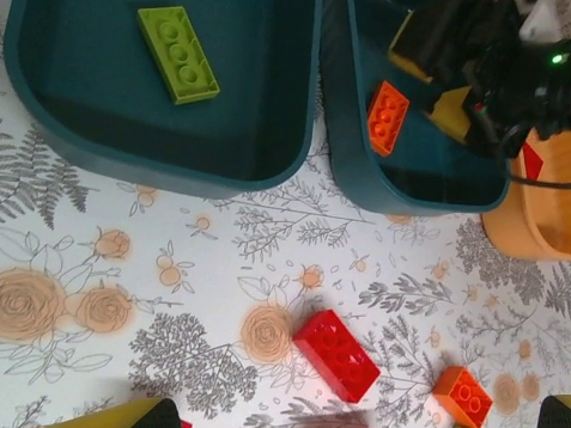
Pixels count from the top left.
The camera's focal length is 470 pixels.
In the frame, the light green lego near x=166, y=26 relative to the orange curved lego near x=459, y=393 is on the left.
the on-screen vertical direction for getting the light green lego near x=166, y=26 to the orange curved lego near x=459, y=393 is down
